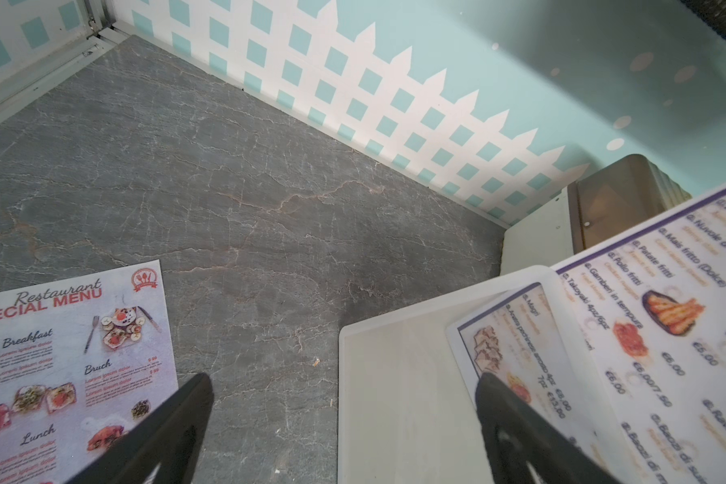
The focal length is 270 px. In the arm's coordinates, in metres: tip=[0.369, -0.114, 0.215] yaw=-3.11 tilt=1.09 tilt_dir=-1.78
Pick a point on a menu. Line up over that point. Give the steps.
Menu: at (61, 356)
Spot straight below the gripper: (251, 408)
Error right in the image ≈ -0.155 m
Error up in the image ≈ 0.033 m
Image right, in the arm's axes = (cos(yaw), sin(yaw)) = (cos(-3.11), sin(-3.11)) = (-1.000, -0.032)
Image up, in the arm's axes = (-sin(yaw), cos(yaw)) = (0.032, -1.000)
Move = error right × image right + error up × image up = -0.155 × (-1.000, -0.032) + 0.033 × (0.032, -1.000) = (0.156, -0.028) m
Target = tip + move = (0.369, -0.114) + (0.156, -0.028) = (0.525, -0.142) m
Length of the move = √(0.156² + (-0.028)²) = 0.158 m
Lined up to begin with (within 0.02 m)? 0.158 ≥ 0.02, so no
